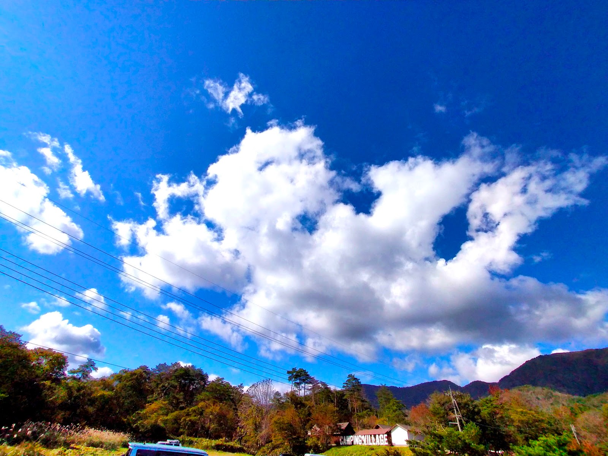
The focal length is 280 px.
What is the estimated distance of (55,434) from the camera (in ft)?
59.0

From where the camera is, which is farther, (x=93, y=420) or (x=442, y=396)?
(x=442, y=396)

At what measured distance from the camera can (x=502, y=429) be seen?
49000 mm

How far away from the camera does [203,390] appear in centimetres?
7369

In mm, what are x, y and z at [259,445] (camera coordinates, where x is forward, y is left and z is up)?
(50938, 8057, -39661)

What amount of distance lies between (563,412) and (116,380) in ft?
285

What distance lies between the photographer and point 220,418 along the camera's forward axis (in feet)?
180

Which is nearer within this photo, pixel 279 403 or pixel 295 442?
pixel 295 442

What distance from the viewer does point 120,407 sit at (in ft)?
147

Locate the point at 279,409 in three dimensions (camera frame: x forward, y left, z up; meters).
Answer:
(57.53, 4.96, -37.30)

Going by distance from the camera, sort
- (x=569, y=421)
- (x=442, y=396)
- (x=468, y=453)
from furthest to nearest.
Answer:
(x=442, y=396) > (x=569, y=421) > (x=468, y=453)

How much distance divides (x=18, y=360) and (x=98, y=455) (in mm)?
12038

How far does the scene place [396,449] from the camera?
43.0 m

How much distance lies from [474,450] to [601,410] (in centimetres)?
3213

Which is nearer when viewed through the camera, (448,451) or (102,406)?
(448,451)

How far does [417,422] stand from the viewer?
67.0 meters

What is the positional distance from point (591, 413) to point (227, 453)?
203ft

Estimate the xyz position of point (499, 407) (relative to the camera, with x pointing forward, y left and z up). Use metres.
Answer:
(51.72, -36.06, -33.11)

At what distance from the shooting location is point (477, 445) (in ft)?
101

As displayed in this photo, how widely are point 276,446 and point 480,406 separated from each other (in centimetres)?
3877

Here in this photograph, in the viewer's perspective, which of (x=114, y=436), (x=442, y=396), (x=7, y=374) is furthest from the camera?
(x=442, y=396)

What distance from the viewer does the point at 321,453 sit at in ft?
181

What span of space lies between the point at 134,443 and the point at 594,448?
3610 centimetres
